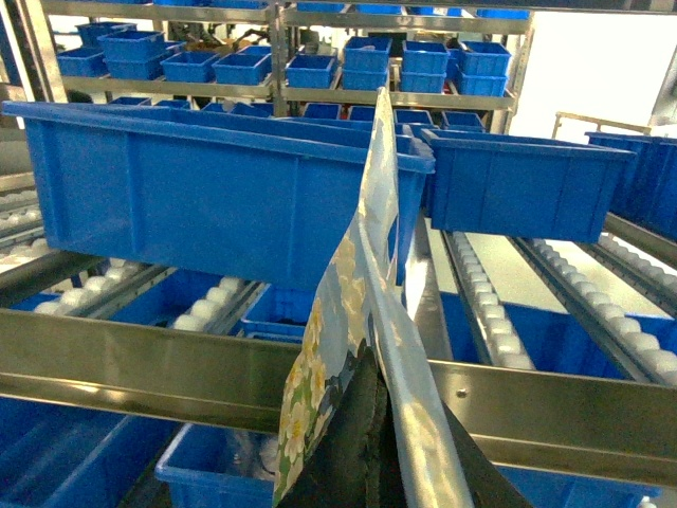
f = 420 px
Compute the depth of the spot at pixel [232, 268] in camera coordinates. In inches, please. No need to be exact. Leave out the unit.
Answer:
20
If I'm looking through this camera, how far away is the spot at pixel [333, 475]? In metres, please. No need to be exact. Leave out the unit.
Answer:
0.06
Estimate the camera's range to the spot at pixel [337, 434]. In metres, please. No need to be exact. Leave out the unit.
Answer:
0.07
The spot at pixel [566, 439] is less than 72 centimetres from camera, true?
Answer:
yep
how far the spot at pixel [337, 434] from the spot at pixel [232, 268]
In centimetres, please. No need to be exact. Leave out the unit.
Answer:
45
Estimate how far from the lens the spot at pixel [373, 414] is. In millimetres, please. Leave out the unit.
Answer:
74
